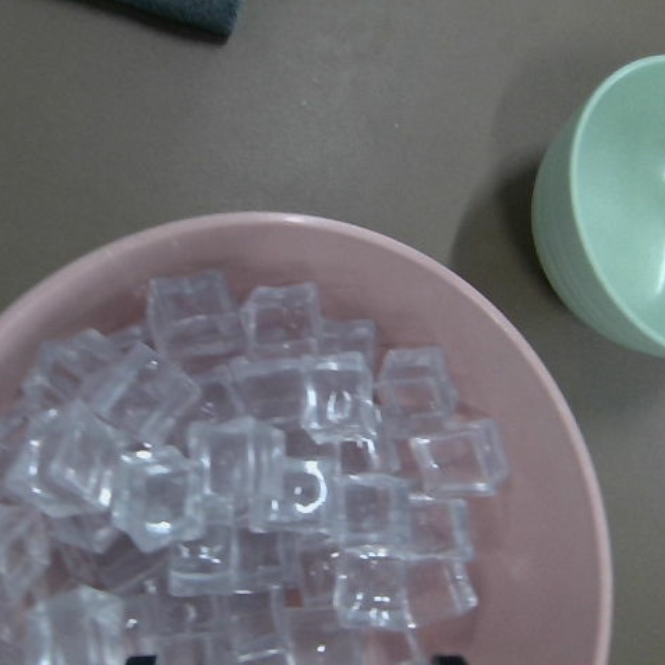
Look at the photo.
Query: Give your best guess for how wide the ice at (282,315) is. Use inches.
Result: ~1.0 in
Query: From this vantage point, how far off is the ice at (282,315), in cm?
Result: ~21.1 cm
